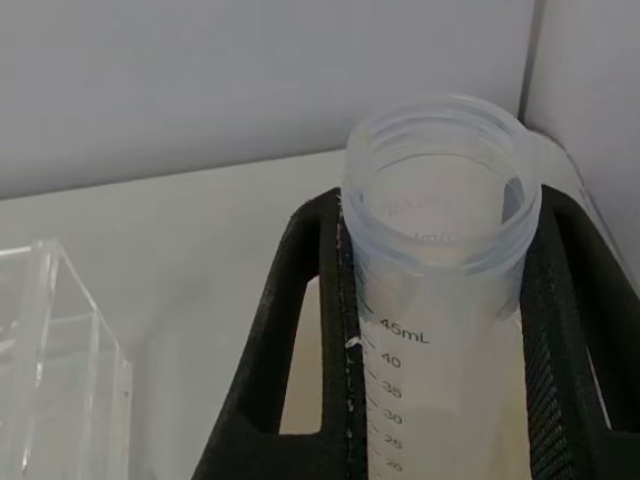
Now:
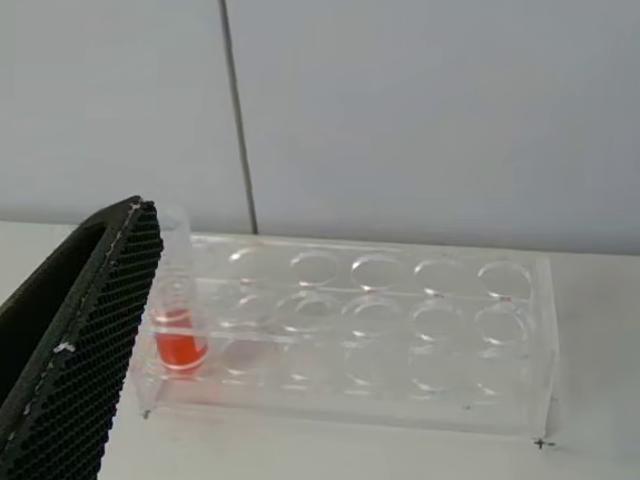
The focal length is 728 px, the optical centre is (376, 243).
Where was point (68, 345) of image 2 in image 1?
on the gripper
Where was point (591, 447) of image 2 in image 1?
out of view
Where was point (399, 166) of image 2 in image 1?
out of view
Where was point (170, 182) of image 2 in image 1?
out of view
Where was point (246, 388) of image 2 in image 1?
out of view
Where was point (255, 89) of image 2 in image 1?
out of view
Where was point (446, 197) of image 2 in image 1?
out of view
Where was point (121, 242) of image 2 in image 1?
on the gripper
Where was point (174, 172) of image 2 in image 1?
out of view
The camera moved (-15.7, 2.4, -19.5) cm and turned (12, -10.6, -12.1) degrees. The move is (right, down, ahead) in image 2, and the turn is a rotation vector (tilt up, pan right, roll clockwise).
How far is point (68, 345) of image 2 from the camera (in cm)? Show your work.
In image 1: it moves with the camera, so can't triangulate
Estimated depth ≈ 9.0 cm
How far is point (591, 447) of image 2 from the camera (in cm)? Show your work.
In image 1: out of view, so can't triangulate
Estimated depth ≈ 40.1 cm
